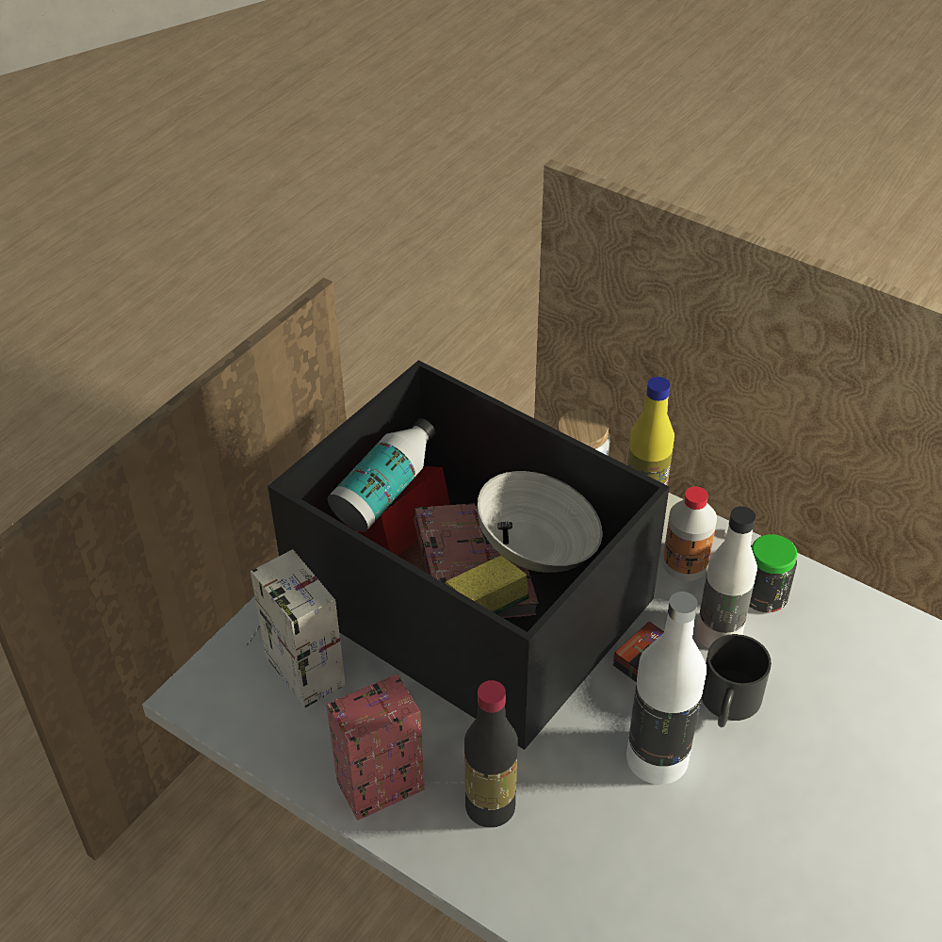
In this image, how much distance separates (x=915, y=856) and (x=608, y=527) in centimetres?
54.9

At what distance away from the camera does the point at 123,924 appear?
2223mm

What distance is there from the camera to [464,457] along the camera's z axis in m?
1.917

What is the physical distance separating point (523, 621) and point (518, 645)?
10.80 inches

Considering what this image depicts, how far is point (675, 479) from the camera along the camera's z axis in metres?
2.323

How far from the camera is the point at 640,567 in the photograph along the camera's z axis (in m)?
1.741

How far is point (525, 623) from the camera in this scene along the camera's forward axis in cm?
181.9

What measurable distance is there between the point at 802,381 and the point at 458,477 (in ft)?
1.757

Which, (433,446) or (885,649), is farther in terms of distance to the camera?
(433,446)

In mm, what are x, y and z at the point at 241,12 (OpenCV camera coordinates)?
(-743, -1484, 4414)

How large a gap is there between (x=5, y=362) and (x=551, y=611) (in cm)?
207.6

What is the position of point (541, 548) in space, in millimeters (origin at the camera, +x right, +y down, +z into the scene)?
(90, 100, 1753)

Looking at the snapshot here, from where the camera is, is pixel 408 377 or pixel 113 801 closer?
pixel 408 377

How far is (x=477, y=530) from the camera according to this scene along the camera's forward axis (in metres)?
1.780

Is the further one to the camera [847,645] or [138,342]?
[138,342]

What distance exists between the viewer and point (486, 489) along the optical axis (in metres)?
1.749

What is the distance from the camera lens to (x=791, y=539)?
2.245 m
